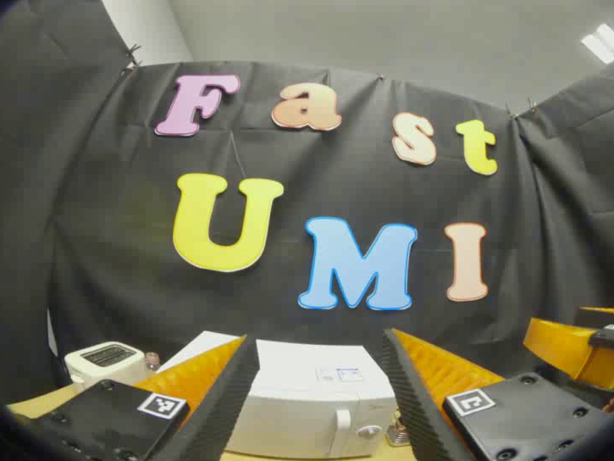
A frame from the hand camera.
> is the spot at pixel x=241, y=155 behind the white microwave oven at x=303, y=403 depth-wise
Yes
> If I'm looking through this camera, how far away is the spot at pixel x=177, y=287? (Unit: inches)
29
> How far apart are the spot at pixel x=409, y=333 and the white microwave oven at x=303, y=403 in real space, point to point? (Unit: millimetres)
518
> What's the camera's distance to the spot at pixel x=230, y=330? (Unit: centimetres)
73
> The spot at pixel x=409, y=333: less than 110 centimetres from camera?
Yes
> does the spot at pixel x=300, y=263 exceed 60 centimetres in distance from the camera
Yes
